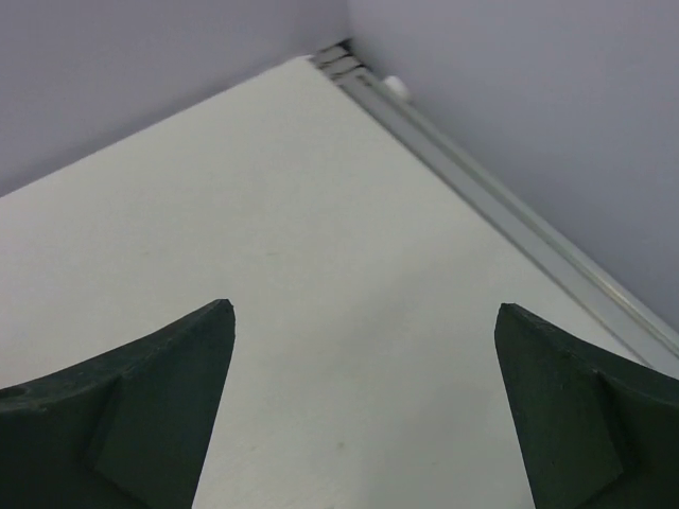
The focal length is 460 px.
(1) Looking at this photo, what's the depth of the point at (116, 356)? Roughly is fine.
Solution: About 100 mm.
(2) Looking at this photo, what's the depth of the point at (254, 295)? Roughly is fine.
Solution: About 408 mm.
(3) Looking at this photo, what's the depth of the point at (375, 427)? Roughly is fine.
Solution: About 335 mm.
(4) Looking at this photo, what's the depth of the point at (336, 167)? Roughly is fine.
Solution: About 480 mm.
